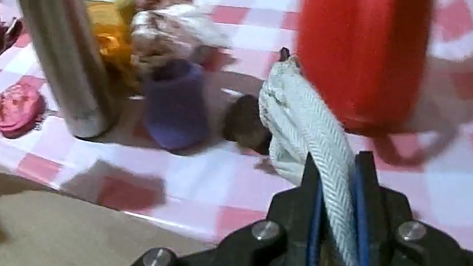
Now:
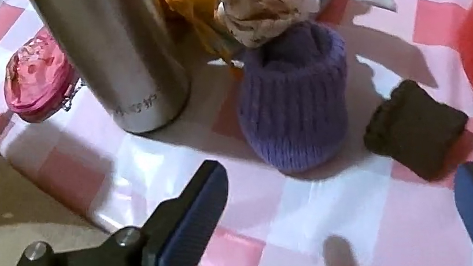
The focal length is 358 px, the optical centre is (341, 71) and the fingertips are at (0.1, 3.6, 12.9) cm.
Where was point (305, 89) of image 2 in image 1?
[175, 92]
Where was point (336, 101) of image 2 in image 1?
[196, 102]
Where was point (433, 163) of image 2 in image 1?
[262, 143]
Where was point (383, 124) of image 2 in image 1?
[230, 121]
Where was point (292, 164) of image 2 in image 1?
[171, 143]
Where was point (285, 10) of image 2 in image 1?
[167, 51]
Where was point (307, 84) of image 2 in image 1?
[176, 90]
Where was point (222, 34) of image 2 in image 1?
[137, 76]
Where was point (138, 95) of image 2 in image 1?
[86, 108]
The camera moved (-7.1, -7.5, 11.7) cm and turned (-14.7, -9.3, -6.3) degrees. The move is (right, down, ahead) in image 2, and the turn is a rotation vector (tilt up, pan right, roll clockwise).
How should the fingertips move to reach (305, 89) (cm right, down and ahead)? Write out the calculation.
In image 1: (175, 92)
Lens distortion: noticeable, but triangulation still works here
Without the rotation = (175, 92) rotated by (14.7, 9.3, 6.3) degrees = (242, -14)
Shift in y = -14 - 89 = -103 px
Pixels from centre = -14 - 71 = -85 px
Depth = (focal length * move down - pixels from centre * move ahead) / shift = (358 * (-7.5) - (-85) * 11.7) / (-103) = (-2685 - (-994.5)) / (-103) = -1690.5 / (-103) = 16.4 cm
Right of the camera = (x - centre x) * depth / focal length = (305 - 341) * 16.4 / 358 = -1.6 cm
Down from the camera = (y - centre y) * depth / focal length = (89 - 71) * 16.4 / 358 = 0.8 cm
Offset = (right, down, depth) - fingertips = (-1.6, 0.8, 16.4) - (0.1, 3.6, 12.9) = (-1.7, -2.8, 3.5) cm
Would closing now pinch that exact spot? no
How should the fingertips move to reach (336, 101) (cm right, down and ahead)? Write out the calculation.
In image 1: (196, 102)
Lens distortion: small
Without the rotation = (196, 102) rotated by (14.7, 9.3, 6.3) degrees = (261, -2)
Shift in y = -2 - 101 = -103 px
Pixels from centre = -2 - 71 = -73 px
Depth = (focal length * move down - pixels from centre * move ahead) / shift = (358 * (-7.5) - (-73) * 11.7) / (-103) = (-2685 - (-854.1)) / (-103) = -1830.9 / (-103) = 17.8 cm
Right of the camera = (x - centre x) * depth / focal length = (336 - 341) * 17.8 / 358 = -0.2 cm
Down from the camera = (y - centre y) * depth / focal length = (101 - 71) * 17.8 / 358 = 1.5 cm
Offset = (right, down, depth) - fingertips = (-0.2, 1.5, 17.8) - (0.1, 3.6, 12.9) = (-0.3, -2.1, 4.9) cm
Would closing now pinch that exact spot? no
